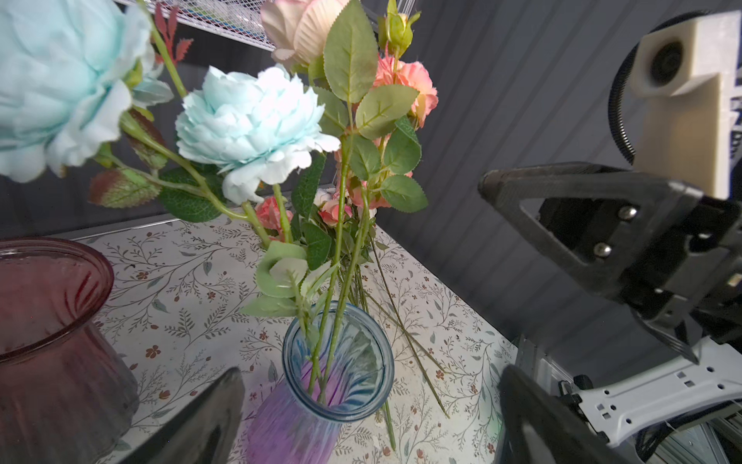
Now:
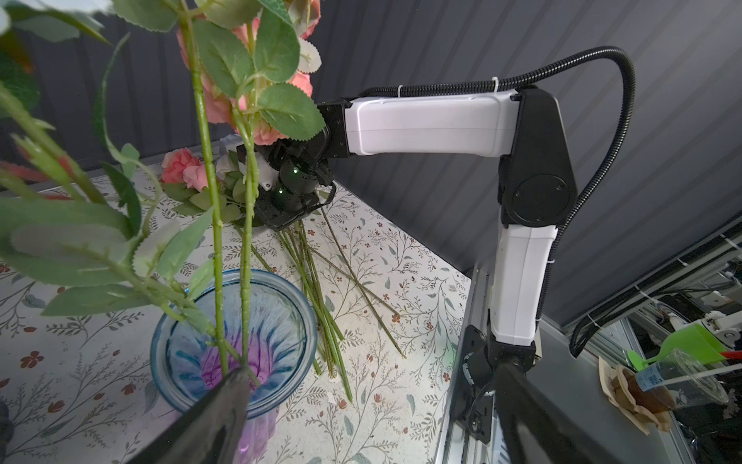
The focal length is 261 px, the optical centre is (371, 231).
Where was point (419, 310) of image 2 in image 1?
[463, 371]
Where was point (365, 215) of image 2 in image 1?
[413, 268]
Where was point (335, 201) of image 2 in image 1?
[387, 252]
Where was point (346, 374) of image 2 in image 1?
[391, 422]
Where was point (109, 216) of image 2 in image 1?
[303, 254]
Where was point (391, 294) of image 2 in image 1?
[435, 349]
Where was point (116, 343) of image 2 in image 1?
[209, 350]
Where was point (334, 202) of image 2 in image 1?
[385, 253]
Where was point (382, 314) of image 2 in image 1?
[426, 368]
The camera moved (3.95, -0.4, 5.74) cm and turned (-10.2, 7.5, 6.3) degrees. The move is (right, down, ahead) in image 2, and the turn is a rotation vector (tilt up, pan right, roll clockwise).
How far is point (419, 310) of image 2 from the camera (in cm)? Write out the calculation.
Match in image 1: (463, 371)
Lens distortion: small, but non-square pixels can throw off triangulation
Depth by eye: about 55.1 cm
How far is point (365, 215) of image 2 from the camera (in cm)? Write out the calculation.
Match in image 1: (413, 268)
Lens distortion: small
Corrected for the turn = (413, 268) rotated by (10.2, -7.5, -6.3) degrees = (379, 218)
Parallax in x = 379 - 365 = 14 px
Pixels from centre = 379 - 371 = 8 px
Depth = (focal length * move right - pixels from centre * move ahead) / parallax = (261 * 3.95 - 8 * 5.74) / 14 = (1030.95 - 45.92) / 14 = 985.03 / 14 = 70.4 cm
